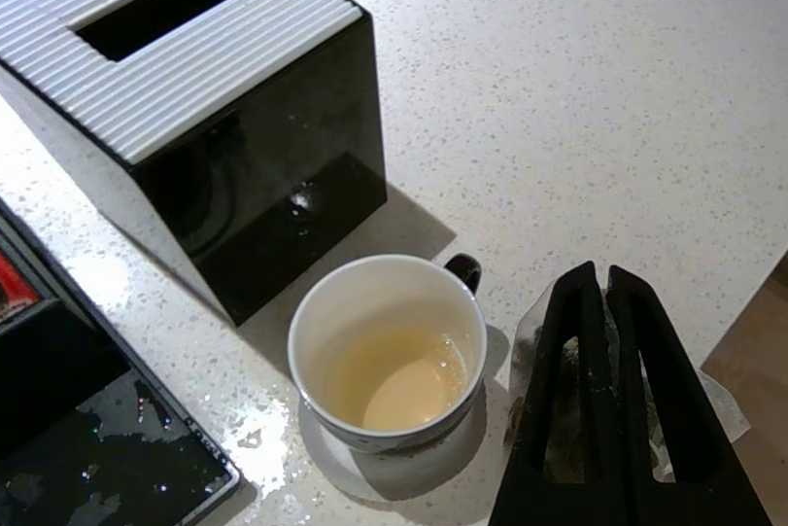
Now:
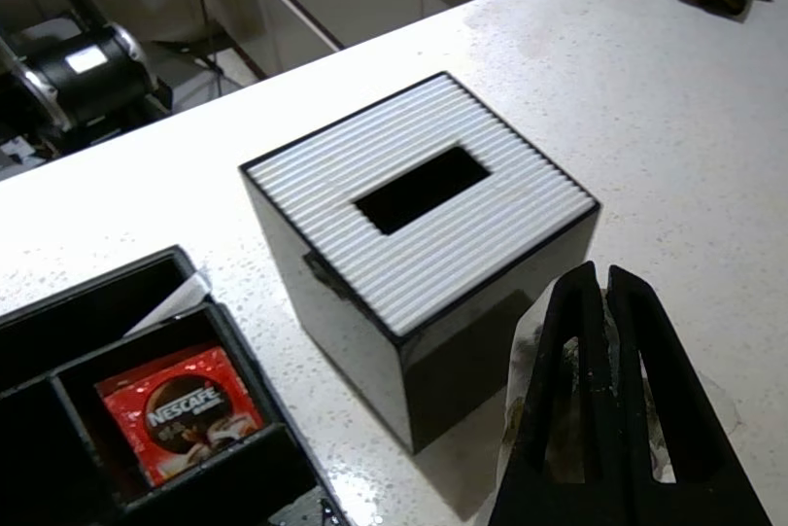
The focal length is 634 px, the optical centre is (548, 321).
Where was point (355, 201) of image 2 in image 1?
[75, 28]
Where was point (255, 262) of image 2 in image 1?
[32, 147]
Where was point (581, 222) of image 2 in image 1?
[350, 34]
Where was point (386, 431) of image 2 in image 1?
[205, 307]
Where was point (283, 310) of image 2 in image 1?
[74, 196]
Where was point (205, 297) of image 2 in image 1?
out of view
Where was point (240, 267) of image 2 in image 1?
[18, 155]
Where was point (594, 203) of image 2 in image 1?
[362, 13]
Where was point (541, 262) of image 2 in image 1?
[308, 82]
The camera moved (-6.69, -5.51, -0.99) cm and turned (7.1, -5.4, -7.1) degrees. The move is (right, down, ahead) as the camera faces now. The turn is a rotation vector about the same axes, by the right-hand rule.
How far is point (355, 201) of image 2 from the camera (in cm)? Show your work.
Match in image 1: (75, 28)
Lens distortion: small
Without the rotation = (75, 28) rotated by (-7.1, 5.4, 7.1) degrees = (212, 86)
Disparity in x = 212 - 355 = -143 px
Pixels from centre = 212 - 548 = -336 px
Depth = (focal length * move right - pixels from centre * move ahead) / disparity = (634 * (-6.69) - (-336) * (-0.99)) / (-143) = (-4241.46 - 332.64) / (-143) = -4574.1 / (-143) = 32.0 cm
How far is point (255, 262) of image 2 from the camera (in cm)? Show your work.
Match in image 1: (32, 147)
Lens distortion: too large to triangulate
Depth ~ 46.1 cm
